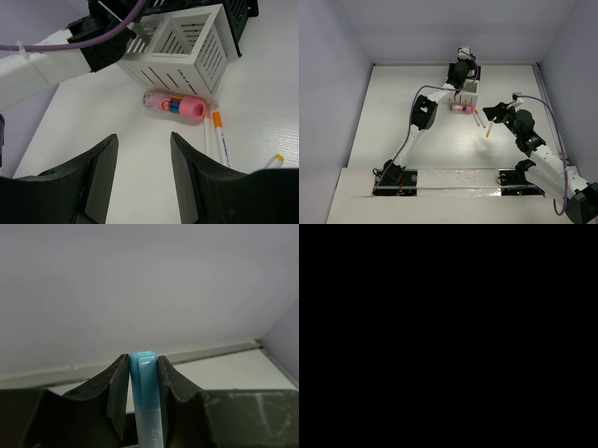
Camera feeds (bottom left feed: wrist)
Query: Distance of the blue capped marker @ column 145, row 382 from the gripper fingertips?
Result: 2.4 cm
